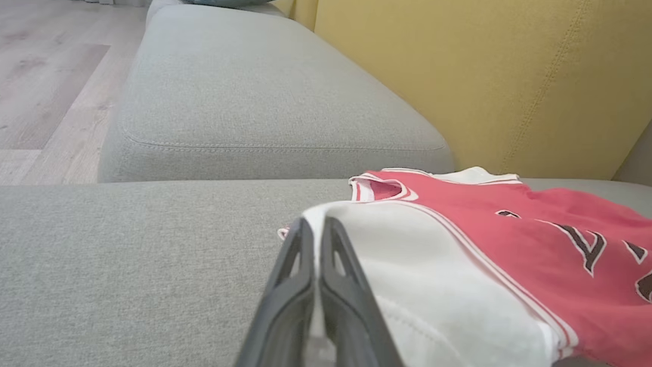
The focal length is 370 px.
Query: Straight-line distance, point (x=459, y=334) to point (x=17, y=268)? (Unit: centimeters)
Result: Just about 25 centimeters.
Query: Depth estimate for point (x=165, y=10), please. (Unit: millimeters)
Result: Depth: 1183 millimeters.
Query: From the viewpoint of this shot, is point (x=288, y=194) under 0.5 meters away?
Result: Yes
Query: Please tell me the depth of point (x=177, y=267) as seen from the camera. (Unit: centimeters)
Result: Roughly 24 centimeters.
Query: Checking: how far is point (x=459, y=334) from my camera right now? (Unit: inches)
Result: About 5 inches.
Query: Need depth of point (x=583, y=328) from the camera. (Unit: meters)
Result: About 0.17 meters.
